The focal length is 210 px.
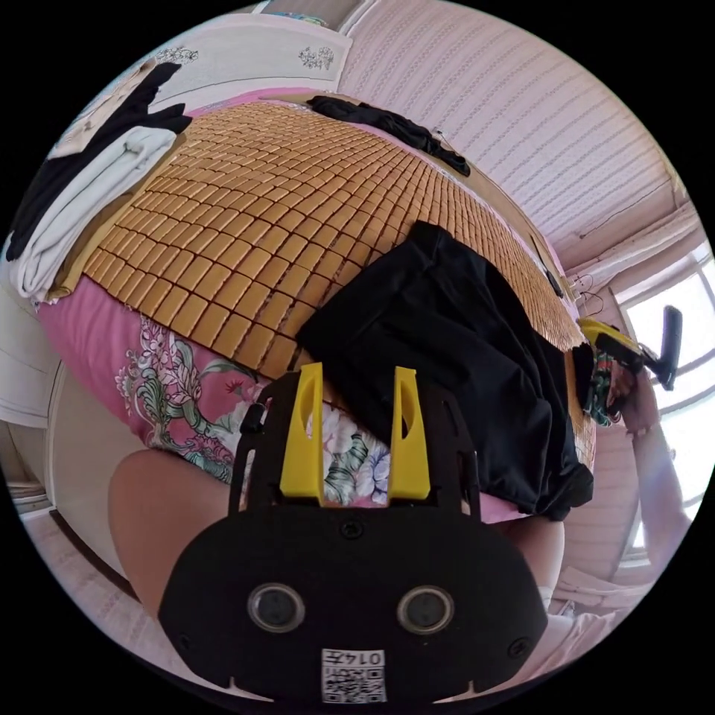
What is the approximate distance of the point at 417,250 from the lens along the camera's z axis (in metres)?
0.292

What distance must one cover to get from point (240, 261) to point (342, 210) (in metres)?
0.193

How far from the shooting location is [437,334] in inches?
9.80

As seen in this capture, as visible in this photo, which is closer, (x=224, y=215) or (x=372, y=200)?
(x=224, y=215)

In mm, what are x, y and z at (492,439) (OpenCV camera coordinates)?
(195, 110, 262)

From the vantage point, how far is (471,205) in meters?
0.581

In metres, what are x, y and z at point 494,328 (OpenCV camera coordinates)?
(0.232, -0.064, 0.319)

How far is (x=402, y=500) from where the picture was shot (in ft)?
0.198

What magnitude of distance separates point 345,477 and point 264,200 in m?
0.383

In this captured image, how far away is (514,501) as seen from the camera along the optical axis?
271mm

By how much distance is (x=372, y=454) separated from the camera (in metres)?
0.217

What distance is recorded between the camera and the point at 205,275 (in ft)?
0.602

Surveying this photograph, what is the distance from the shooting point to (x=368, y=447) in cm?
21.7

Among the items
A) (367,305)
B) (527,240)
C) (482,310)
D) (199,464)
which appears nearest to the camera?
(199,464)

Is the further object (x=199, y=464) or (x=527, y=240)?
(x=527, y=240)

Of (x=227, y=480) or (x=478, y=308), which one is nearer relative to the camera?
(x=227, y=480)

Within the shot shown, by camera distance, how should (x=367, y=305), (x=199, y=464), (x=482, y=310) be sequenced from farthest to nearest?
(x=482, y=310) → (x=367, y=305) → (x=199, y=464)

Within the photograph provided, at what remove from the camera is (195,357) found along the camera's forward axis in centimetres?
16.9

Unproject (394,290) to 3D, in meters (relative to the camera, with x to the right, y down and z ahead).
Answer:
(0.043, -0.097, 0.258)

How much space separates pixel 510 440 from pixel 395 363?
0.822 ft

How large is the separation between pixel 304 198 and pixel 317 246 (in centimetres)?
11.6

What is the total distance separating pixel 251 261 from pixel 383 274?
16.7cm

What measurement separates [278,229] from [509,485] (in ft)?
1.718
